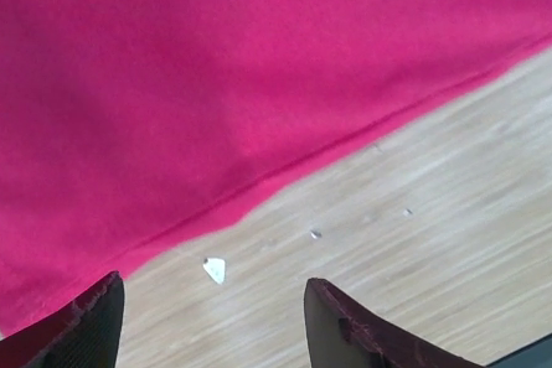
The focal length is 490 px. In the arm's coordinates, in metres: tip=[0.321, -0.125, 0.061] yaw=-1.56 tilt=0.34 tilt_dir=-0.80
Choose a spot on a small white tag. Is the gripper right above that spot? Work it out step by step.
Small white tag: pixel (215, 265)
Spot straight below the gripper: (188, 203)
Gap right in the picture ≈ 0.011 m
Gap up in the picture ≈ -0.038 m
Picture right, in the arm's axes = (cos(yaw), sin(yaw)) = (cos(-1.56), sin(-1.56)) = (0.011, -1.000)
Picture up, in the arm's axes = (-sin(yaw), cos(yaw)) = (1.000, 0.011)
Move = gap right * picture right + gap up * picture up = 0.011 * (0.011, -1.000) + (-0.038) * (1.000, 0.011) = (-0.038, -0.011) m
New position = tip + move = (0.321, -0.125) + (-0.038, -0.011) = (0.283, -0.136) m
Length of the move = sqrt((-0.038)^2 + (-0.011)^2) = 0.040 m
Lined up (within 0.02 m)? 0.040 >= 0.02, so no
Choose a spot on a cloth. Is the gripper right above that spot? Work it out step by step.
Cloth: pixel (66, 100)
Spot straight below the gripper: (188, 203)
Gap right in the picture ≈ -0.037 m
Gap up in the picture ≈ 0.044 m
Picture right, in the arm's axes = (cos(yaw), sin(yaw)) = (cos(-1.56), sin(-1.56)) = (0.011, -1.000)
Picture up, in the arm's axes = (-sin(yaw), cos(yaw)) = (1.000, 0.011)
Move = gap right * picture right + gap up * picture up = -0.037 * (0.011, -1.000) + 0.044 * (1.000, 0.011) = (0.044, 0.037) m
New position = tip + move = (0.321, -0.125) + (0.044, 0.037) = (0.365, -0.088) m
Length of the move = sqrt(0.044^2 + 0.037^2) = 0.057 m
Lined up (within 0.02 m)? 0.057 >= 0.02, so no
